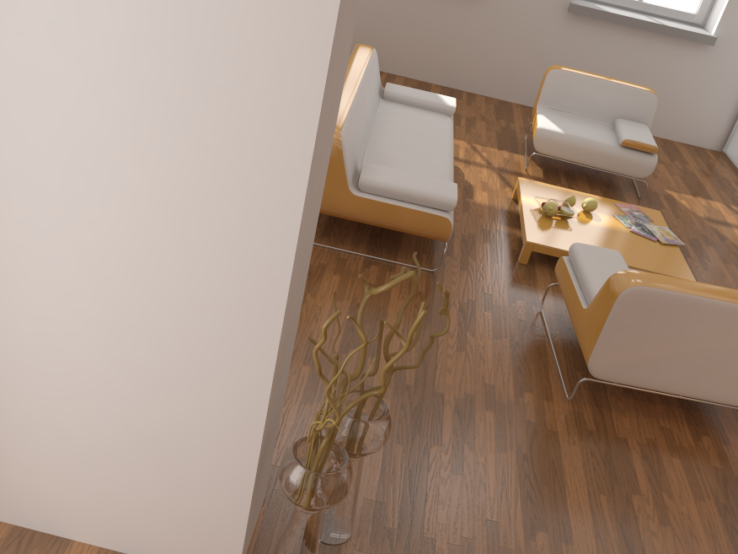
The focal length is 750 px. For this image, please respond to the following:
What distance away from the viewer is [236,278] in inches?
66.8

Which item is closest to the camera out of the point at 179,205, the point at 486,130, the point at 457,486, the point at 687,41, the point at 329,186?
the point at 179,205

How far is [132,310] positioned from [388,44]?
599 cm

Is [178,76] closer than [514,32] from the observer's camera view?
Yes

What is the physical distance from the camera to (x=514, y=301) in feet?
13.2

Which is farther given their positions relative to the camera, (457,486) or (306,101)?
(457,486)

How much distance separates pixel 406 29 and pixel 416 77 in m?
0.46

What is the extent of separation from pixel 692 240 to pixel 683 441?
2.39 metres

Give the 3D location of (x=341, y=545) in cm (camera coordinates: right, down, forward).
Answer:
(-9, 87, 242)

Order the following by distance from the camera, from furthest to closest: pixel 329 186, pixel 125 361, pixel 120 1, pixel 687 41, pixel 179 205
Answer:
pixel 687 41 > pixel 329 186 > pixel 125 361 > pixel 179 205 > pixel 120 1

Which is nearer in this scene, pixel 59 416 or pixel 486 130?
pixel 59 416

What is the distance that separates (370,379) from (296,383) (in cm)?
33

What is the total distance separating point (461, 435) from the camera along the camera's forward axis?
300cm

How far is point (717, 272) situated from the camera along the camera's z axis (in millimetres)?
4882

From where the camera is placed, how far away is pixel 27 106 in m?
1.55

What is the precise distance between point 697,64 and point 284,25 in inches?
260

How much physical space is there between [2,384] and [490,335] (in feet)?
7.67

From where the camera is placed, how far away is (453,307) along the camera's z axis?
3836 millimetres

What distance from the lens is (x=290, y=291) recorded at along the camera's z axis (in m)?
1.73

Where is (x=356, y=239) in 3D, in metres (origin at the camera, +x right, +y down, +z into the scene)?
(-0.07, -0.22, 4.26)

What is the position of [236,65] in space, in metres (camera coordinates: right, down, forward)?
(-0.26, -0.41, 1.46)

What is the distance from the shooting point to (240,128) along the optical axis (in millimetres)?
1519

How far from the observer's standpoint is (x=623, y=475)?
3.00 m
